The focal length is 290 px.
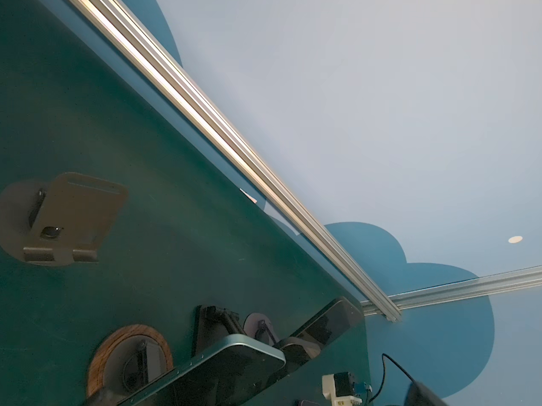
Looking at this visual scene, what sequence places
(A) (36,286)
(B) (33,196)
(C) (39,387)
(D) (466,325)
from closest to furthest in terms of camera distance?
(C) (39,387) < (A) (36,286) < (B) (33,196) < (D) (466,325)

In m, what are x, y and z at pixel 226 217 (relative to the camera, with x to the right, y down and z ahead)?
(-0.078, 0.027, 0.494)

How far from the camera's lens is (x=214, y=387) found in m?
0.218

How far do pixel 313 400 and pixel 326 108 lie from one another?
0.483 meters

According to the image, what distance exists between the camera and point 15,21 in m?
0.322

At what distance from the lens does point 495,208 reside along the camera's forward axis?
1.845ft

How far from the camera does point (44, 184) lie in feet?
0.932

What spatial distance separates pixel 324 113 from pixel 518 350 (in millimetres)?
695

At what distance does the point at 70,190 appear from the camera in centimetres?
21.4

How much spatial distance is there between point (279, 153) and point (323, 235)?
0.642 ft

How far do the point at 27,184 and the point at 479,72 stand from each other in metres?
0.531

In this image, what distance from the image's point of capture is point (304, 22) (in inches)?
14.19

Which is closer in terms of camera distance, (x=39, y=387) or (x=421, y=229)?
(x=39, y=387)

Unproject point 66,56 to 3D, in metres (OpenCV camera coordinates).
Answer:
(-0.249, -0.164, 0.355)

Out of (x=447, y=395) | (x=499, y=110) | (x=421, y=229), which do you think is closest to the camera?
(x=499, y=110)

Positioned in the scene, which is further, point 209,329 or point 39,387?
point 209,329

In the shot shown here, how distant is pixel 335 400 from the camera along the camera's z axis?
37.6cm

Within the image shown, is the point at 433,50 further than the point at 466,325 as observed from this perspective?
No

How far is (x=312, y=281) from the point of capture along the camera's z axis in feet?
2.179

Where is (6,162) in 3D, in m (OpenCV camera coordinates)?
(-0.249, -0.035, 0.264)

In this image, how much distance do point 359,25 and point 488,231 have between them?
49.9 cm

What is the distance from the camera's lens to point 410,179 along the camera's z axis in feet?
1.719

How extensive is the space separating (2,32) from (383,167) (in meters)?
0.527
